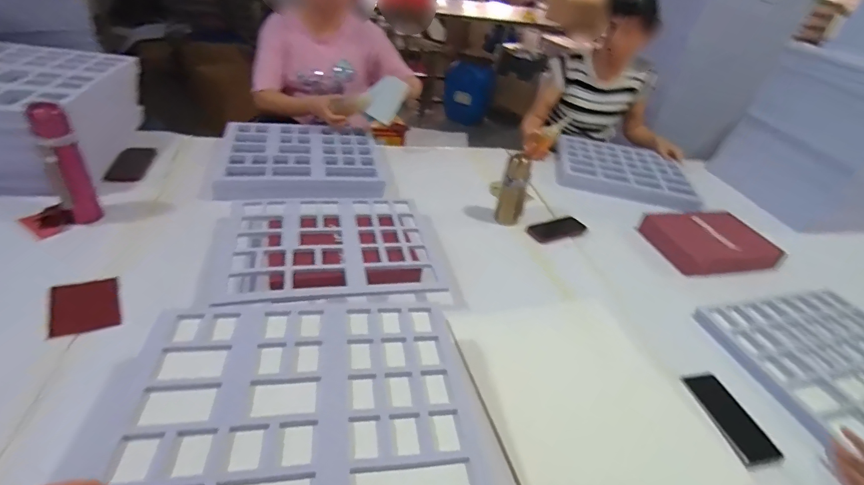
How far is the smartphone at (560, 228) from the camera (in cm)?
117.7
